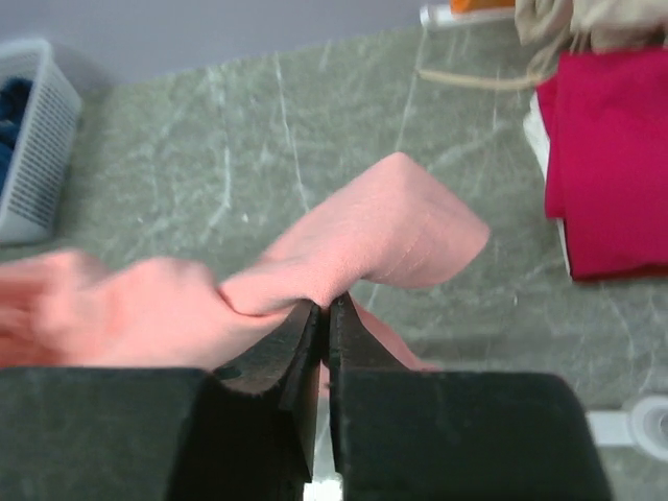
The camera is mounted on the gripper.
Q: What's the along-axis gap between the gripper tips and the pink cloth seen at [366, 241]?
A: 17 mm from the fingertips.
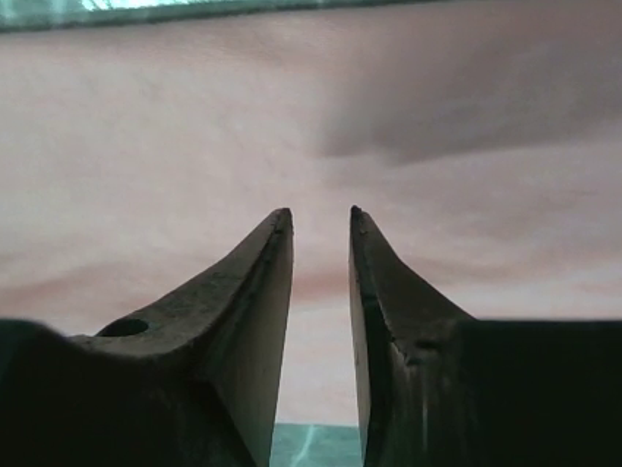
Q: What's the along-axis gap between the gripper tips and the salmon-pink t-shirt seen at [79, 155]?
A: 35 mm from the fingertips.
